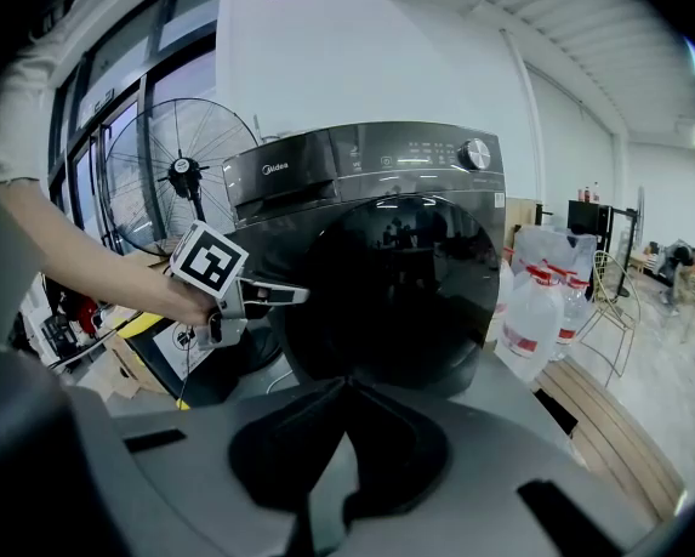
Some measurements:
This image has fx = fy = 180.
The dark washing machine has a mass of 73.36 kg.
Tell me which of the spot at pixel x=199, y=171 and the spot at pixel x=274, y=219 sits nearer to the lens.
the spot at pixel x=274, y=219
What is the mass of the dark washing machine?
73.36 kg
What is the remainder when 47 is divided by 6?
The remainder is 5
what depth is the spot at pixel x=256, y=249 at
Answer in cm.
32.9 cm
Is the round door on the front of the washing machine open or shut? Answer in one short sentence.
The round door is shut.
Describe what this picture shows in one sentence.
A fisheye view shows a dark Midea front-loading washing machine in a bright room, with a person's arm reaching toward it with a device bearing a black-and-white marker, a large fan behind and plastic jugs to the right.
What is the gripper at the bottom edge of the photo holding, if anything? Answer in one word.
Nothing
